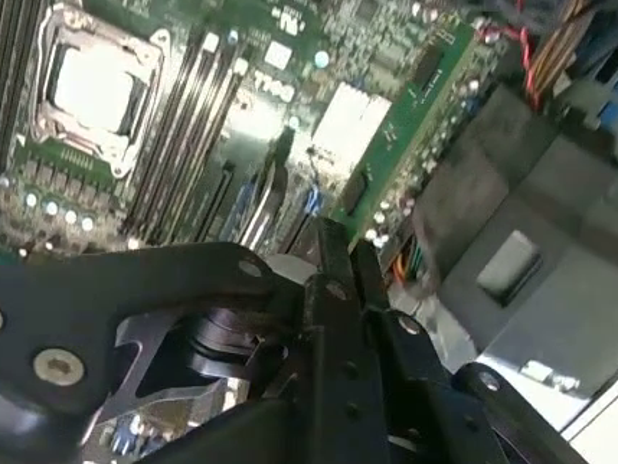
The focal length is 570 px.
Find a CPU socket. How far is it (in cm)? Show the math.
Position in the image: (97, 72)
Edge pixels: (38, 56), (156, 110)
Size in pixels = sqrt((156 - 38)^2 + (110 - 56)^2) = 130 px
Real size: about 7.7 cm
Distance from the camera = focal length * real size / size in pixels = 570 * 7.7 / 130 = 33.8 cm
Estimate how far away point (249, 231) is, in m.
0.33
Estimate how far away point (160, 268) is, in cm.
10.4
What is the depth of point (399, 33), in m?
0.34
